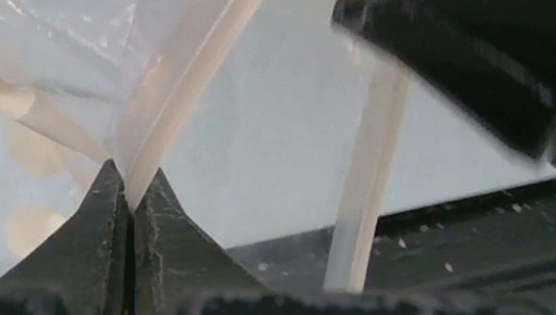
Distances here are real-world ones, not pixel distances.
Prompt: How far is the spot at 422,257 to the spot at 337,55?
Response: 15.1cm

Prompt: Give me the range from the camera to the spot at 456,164.
Response: 46.2cm

Prompt: From the camera, how far is the spot at 66,254?
Response: 8.8cm

Prompt: From the viewpoint of this shot, is the spot at 337,55 under 30cm away?
Response: Nope

Prompt: I'm trying to tell which is farther from the camera, the spot at 422,257 or the spot at 6,175.
Response: The spot at 422,257

Prompt: What's the distance from my viewpoint to the spot at 497,209?
Response: 47.7cm

Prompt: What depth would a depth sensor at the camera report for the spot at 419,94?
Response: 44.2cm

